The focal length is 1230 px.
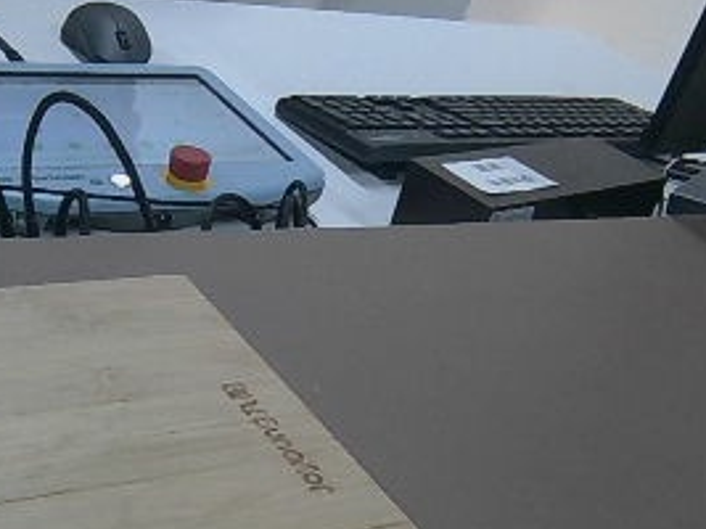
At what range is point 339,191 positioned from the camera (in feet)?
3.17

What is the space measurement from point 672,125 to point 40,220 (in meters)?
0.41

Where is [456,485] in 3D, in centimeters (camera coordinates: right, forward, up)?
(4.1, 48.7, -8.8)

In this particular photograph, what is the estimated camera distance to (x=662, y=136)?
0.84m

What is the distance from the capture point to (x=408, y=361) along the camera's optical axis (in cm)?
56.6

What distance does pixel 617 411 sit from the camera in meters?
0.58

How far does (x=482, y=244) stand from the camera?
0.71 m

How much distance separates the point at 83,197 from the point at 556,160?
0.45m

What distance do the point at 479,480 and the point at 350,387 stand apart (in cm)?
7.3

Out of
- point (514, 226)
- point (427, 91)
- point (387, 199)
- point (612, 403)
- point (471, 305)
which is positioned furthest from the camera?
point (427, 91)

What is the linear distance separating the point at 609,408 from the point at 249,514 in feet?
0.75

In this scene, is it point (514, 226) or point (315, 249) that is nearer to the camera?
point (315, 249)

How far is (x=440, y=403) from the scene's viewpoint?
540 mm

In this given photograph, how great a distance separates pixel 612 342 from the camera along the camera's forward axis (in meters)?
0.64

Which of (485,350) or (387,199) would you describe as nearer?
(485,350)

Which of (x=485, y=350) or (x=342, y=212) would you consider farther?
(x=342, y=212)

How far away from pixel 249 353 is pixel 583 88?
1017mm

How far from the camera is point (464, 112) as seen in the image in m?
1.17

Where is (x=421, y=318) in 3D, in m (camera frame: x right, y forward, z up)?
(0.034, 0.606, -0.027)

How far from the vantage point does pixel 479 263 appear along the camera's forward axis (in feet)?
2.25

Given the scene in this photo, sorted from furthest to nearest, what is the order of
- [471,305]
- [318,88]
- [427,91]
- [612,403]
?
[427,91], [318,88], [471,305], [612,403]

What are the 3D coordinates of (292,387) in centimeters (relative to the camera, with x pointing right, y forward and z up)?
(-2.6, 52.0, -5.2)

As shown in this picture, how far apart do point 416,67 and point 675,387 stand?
0.79 metres
